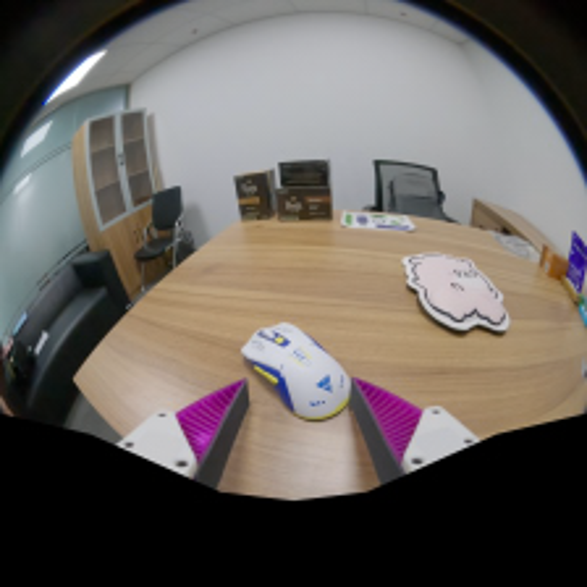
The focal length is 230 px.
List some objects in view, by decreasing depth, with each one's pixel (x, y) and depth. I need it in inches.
- black office chair: [166, 205], 69.2 in
- black office chair: [399, 187], 42.3 in
- dark brown box: [255, 192], 24.1 in
- white green packet: [349, 218], 23.8 in
- dark brown box: [294, 203], 23.2 in
- dark brown box: [310, 171], 21.3 in
- pink mouse pad: [452, 289], 11.6 in
- white computer mouse: [305, 376], 7.3 in

